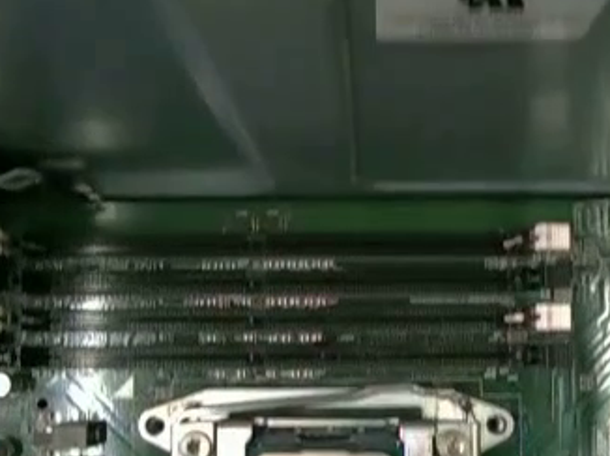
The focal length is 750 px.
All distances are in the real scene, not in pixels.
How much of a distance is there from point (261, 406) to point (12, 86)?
0.334ft

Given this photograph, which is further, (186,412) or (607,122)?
(186,412)

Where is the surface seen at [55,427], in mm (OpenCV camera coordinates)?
(-67, 54, 199)

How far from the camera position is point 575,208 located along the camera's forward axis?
0.205 metres

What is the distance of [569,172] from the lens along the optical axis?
18.9cm

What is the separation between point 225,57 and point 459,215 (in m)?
0.103

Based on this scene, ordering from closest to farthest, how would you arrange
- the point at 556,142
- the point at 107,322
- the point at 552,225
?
the point at 556,142, the point at 552,225, the point at 107,322

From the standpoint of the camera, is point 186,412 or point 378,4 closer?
point 378,4

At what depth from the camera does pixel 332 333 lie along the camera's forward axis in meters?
0.203

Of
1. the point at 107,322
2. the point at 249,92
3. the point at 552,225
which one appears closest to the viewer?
the point at 249,92

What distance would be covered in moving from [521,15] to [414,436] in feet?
0.400

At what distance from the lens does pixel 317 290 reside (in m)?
0.205

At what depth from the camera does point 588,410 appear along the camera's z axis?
7.69 inches

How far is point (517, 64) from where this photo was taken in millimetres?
120

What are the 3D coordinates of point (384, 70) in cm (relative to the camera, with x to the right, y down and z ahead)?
(1.3, -2.5, 12.4)

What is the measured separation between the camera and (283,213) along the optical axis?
0.690ft

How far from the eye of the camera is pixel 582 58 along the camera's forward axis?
0.117 m

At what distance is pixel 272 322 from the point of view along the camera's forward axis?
204 mm

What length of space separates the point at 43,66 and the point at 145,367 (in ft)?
0.330

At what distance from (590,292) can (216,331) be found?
0.342 feet

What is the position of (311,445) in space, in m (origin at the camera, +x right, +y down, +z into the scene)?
(0.002, 0.058, 0.194)

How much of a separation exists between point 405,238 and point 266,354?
0.163ft

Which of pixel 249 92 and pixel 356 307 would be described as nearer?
pixel 249 92
